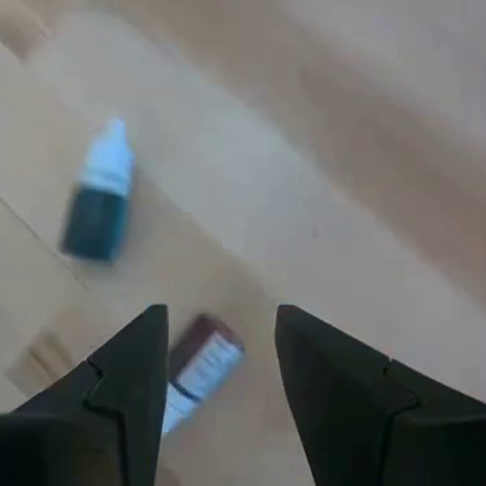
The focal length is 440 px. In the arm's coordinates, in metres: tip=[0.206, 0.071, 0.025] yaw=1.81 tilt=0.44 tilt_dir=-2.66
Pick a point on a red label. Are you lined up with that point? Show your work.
Red label: at (200, 362)
Spot straight below the gripper: (225, 307)
Error right in the picture ≈ -0.008 m
Error up in the picture ≈ -0.015 m
Picture right, in the arm's axes = (cos(yaw), sin(yaw)) = (cos(1.81), sin(1.81)) = (-0.237, 0.972)
Picture up, in the arm's axes = (-sin(yaw), cos(yaw)) = (-0.972, -0.237)
Move = error right × picture right + error up × picture up = -0.008 × (-0.237, 0.972) + (-0.015) × (-0.972, -0.237) = (0.016, -0.004) m
Target = tip + move = (0.206, 0.071) + (0.016, -0.004) = (0.222, 0.067) m
Distance to move = √(0.016² + (-0.004)²) = 0.016 m
Lined up (within 0.02 m)? 0.016 < 0.02, so yes
